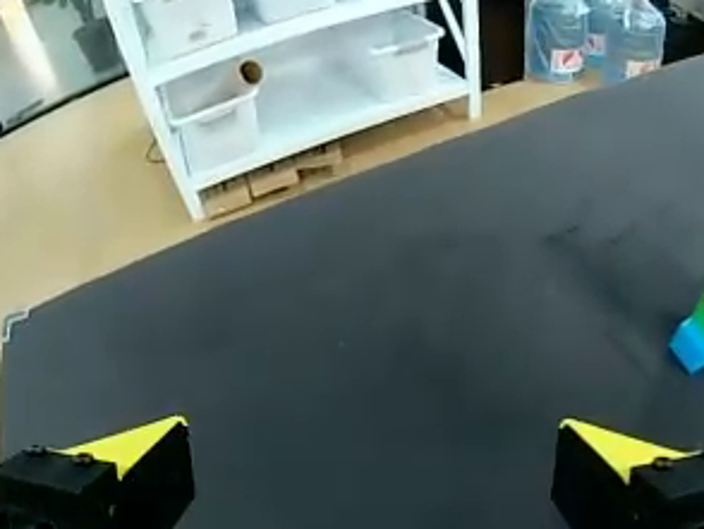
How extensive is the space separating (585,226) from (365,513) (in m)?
0.311

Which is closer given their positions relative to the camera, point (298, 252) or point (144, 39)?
point (298, 252)

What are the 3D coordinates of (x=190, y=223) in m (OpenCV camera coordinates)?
(-0.551, -0.135, 1.656)

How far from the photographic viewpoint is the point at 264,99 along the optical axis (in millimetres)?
1794

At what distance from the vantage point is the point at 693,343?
29.8 cm

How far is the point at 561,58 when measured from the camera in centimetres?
183.9

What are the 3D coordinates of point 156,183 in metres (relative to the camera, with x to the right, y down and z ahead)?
(-0.765, -0.312, 1.853)

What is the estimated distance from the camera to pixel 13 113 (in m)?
2.535

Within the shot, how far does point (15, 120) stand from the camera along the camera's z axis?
8.415 feet

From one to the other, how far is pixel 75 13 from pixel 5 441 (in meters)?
2.894

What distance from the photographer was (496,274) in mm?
403

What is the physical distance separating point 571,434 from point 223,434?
285 mm

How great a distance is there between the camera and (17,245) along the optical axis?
173.1 centimetres

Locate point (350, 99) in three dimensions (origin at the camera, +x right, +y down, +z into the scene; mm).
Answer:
(-7, -585, 1723)

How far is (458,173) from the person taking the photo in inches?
19.60

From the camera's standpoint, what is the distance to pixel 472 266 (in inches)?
16.19

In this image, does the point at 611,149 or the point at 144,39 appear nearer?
the point at 611,149

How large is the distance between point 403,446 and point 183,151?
1.427m

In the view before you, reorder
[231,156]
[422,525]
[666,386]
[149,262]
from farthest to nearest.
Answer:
[231,156] > [149,262] > [666,386] > [422,525]

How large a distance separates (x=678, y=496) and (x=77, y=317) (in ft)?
1.602

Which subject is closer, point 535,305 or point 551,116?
point 535,305

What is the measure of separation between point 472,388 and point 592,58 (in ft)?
6.650

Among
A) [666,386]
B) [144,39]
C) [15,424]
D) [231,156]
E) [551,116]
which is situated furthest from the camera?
[231,156]
